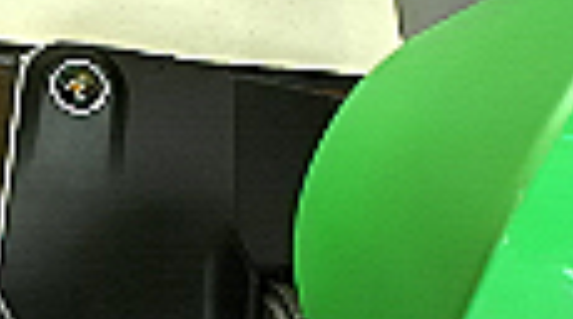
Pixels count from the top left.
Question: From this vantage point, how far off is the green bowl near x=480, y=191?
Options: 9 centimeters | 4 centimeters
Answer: 9 centimeters

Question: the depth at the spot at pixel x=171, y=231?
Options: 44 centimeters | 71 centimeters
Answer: 44 centimeters

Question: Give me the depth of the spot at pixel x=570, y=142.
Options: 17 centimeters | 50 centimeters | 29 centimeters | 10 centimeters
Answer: 17 centimeters

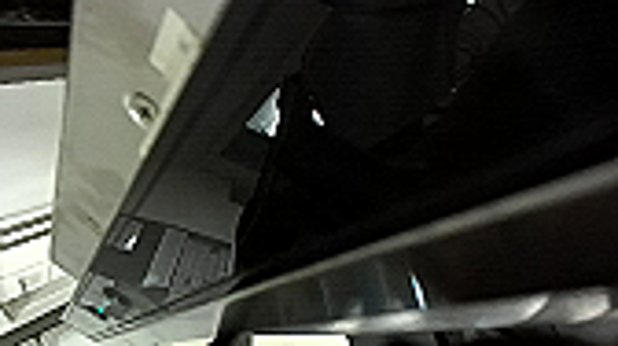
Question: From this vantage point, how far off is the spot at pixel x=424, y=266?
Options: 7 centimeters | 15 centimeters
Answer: 15 centimeters

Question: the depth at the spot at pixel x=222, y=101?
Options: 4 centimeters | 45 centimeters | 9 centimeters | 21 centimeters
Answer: 21 centimeters

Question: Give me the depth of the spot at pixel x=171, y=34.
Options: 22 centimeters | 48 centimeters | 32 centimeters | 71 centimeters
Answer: 22 centimeters

